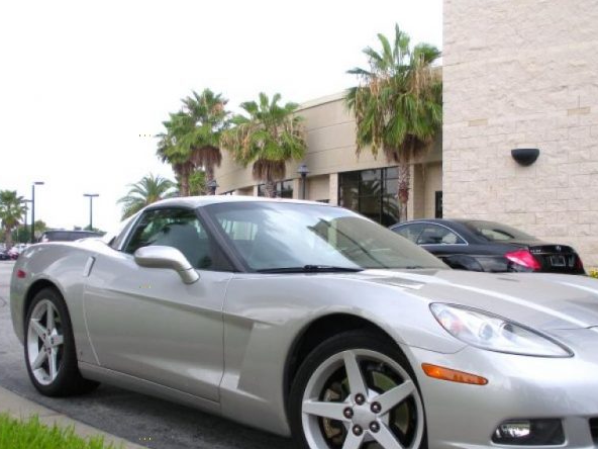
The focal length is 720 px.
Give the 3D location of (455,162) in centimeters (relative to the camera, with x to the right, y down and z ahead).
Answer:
(353, -141, 1603)

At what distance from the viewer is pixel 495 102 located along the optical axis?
602 inches

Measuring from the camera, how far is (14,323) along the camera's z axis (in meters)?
5.26

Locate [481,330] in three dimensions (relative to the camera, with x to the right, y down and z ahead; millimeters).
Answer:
(688, 398, 2659)

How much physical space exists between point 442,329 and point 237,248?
1.41m

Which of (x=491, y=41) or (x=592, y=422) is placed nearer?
(x=592, y=422)

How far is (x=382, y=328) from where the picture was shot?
278 cm

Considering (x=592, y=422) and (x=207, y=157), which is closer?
(x=592, y=422)

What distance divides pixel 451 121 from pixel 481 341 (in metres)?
14.1

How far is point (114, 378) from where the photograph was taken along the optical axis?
4146 mm

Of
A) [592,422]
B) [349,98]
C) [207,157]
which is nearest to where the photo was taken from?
[592,422]

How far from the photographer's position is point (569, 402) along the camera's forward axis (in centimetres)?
245

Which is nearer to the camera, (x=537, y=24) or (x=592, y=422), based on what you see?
(x=592, y=422)

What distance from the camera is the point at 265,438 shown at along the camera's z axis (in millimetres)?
3863

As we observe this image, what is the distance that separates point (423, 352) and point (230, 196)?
202 cm

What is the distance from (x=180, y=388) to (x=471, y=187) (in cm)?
1296

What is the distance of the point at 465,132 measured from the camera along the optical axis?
52.0 feet

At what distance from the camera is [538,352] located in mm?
2568

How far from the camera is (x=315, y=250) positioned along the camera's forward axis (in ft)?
12.2

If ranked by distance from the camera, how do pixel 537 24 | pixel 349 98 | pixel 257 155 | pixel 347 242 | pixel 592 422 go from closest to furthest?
pixel 592 422, pixel 347 242, pixel 537 24, pixel 349 98, pixel 257 155

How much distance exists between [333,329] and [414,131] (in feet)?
65.7

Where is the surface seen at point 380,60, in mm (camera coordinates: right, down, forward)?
(2698, -5438, 23672)

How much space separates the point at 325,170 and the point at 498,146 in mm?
14126
